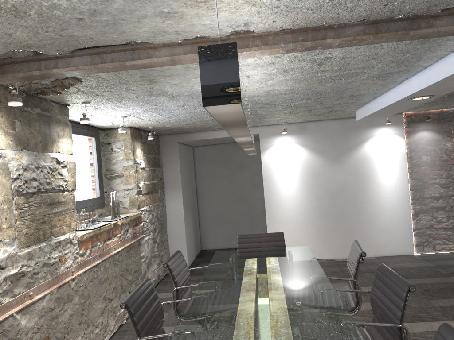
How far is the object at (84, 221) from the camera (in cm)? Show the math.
Edge pixels: (82, 212), (82, 230)
Actual size ≈ 16.5 cm
Apparent size = 230 - 212 = 18 px
Focal length ≈ 390 px
Distance from the camera = focal length · actual size / apparent size = 390 · 16.5 / 18 = 357.5 cm
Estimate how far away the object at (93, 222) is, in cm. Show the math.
Edge pixels: (86, 224), (101, 218)
Actual size ≈ 15.8 cm
Apparent size = √((101 - 86)² + (224 - 218)²) = 16 px
Distance from the camera = focal length · actual size / apparent size = 390 · 15.8 / 16 = 385.1 cm
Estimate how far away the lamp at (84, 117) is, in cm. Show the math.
Edge pixels: (86, 101), (84, 123)
Actual size ≈ 18.2 cm
Apparent size = √((86 - 84)² + (123 - 101)²) = 22 px
Distance from the camera = focal length · actual size / apparent size = 390 · 18.2 / 22 = 322.6 cm
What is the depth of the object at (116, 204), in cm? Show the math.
Edge pixels: (114, 191), (117, 217)
Actual size ≈ 29.6 cm
Apparent size = √((117 - 114)² + (217 - 191)²) = 26 px
Distance from the camera = focal length · actual size / apparent size = 390 · 29.6 / 26 = 444.0 cm
